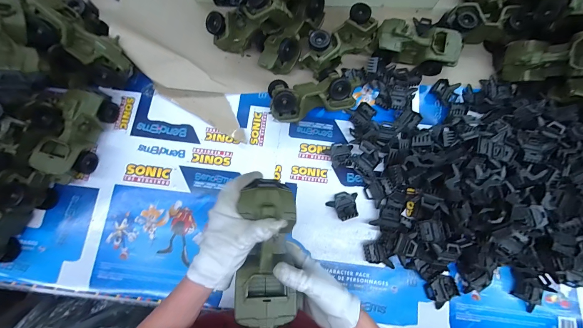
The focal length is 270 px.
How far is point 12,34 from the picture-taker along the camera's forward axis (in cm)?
45.9

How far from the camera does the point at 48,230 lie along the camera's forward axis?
0.534 m

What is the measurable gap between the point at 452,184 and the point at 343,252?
0.780ft

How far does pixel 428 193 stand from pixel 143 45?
0.738 metres

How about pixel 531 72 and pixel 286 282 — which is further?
pixel 531 72

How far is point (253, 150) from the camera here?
58.0 cm

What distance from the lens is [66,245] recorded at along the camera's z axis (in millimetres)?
532

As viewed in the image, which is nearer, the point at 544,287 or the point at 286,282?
the point at 286,282

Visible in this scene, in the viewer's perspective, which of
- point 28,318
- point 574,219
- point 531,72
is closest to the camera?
point 574,219

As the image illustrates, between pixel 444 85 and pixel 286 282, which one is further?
pixel 444 85

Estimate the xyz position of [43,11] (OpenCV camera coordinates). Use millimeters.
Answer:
(-427, -263, 462)

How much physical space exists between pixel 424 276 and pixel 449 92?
40.3cm

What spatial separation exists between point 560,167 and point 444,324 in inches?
14.29

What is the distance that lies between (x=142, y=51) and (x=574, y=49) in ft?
2.961

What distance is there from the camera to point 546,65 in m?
0.536

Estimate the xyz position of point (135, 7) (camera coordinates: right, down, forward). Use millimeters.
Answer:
(-382, -385, 657)

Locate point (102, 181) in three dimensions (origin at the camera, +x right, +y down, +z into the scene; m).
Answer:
(-0.391, 0.037, 0.553)

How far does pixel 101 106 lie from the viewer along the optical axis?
0.533 metres

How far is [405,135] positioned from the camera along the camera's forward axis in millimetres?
554

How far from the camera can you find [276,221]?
0.311 m

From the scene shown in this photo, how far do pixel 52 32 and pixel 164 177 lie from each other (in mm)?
326

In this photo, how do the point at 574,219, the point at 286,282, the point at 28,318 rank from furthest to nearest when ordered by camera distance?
the point at 28,318 → the point at 574,219 → the point at 286,282

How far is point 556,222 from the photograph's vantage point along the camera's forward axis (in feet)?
1.590
